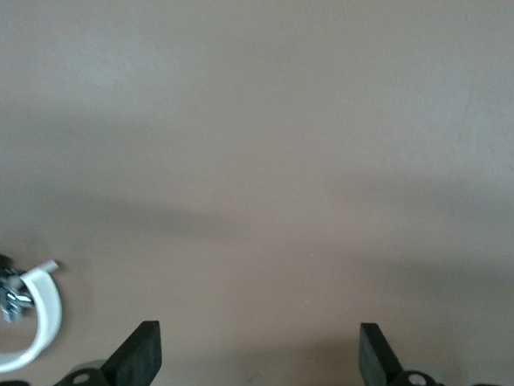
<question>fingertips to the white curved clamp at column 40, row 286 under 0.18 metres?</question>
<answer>No.</answer>
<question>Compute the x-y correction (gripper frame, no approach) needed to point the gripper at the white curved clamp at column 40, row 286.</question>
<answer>Left 0.255 metres / down 0.036 metres.</answer>
